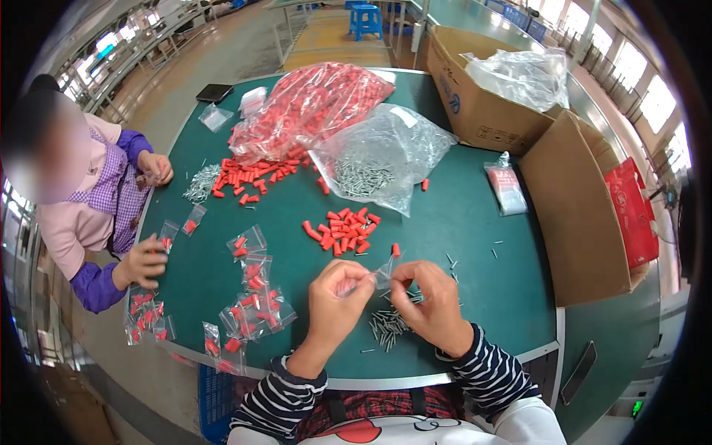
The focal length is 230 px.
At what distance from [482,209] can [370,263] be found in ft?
0.80

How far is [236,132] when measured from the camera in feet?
1.19

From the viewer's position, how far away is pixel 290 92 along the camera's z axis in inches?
16.85

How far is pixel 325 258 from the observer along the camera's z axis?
36.7 centimetres

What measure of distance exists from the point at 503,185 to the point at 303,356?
18.39 inches

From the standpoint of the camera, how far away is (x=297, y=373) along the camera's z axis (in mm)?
246

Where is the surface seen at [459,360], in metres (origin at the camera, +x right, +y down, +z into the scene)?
(0.142, 0.173, 0.232)

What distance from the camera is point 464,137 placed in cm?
42.8

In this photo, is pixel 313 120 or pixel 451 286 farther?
pixel 313 120

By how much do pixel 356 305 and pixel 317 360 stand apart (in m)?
0.09

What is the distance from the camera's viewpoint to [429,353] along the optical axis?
30.1 centimetres

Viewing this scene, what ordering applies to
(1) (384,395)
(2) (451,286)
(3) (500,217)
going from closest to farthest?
1. (2) (451,286)
2. (1) (384,395)
3. (3) (500,217)

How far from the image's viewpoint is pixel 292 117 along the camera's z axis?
0.42 m

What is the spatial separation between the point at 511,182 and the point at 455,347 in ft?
1.17

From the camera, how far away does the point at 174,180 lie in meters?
0.44

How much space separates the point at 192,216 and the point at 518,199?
68.8 cm

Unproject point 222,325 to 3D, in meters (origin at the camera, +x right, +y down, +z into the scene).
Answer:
(-0.222, 0.173, 0.327)

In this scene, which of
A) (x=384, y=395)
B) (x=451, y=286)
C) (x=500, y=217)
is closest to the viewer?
(x=451, y=286)

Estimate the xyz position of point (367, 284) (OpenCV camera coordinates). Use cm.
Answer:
(2.2, 7.1, 27.1)

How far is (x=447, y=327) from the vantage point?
22.8cm

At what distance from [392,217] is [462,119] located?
26.9cm

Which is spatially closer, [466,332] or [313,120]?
[466,332]

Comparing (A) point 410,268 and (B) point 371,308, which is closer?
(A) point 410,268
